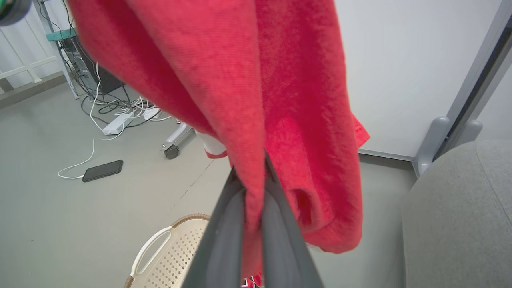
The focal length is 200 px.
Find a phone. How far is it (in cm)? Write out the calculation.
Location: (102, 171)
Edges: (83, 176), (122, 165)
Apparent size = √((122 - 83)² + (176 - 165)²) = 41 px
True size ≈ 17.1 cm
Depth = focal length · true size / apparent size = 200 · 17.1 / 41 = 83.4 cm
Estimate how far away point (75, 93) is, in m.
1.606
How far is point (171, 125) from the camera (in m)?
1.097
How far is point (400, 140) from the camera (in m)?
0.617
